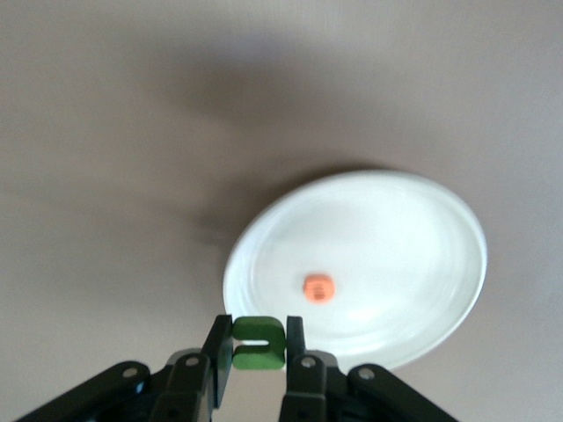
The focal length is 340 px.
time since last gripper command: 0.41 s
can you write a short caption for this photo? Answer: a robot gripper holds a small green piece near a white plate with a little orange piece on it.
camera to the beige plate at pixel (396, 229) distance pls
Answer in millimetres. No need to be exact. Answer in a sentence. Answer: As far as I can tell, the beige plate at pixel (396, 229) is 254 mm from the camera.
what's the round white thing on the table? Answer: it looks like a white plate or shallow dish.
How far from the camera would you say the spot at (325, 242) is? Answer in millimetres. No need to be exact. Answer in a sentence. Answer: The camera is separated from the spot at (325, 242) by 257 mm.
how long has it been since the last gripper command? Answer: it's been 0.41 s since the last gripper command.
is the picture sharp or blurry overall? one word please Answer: blurry
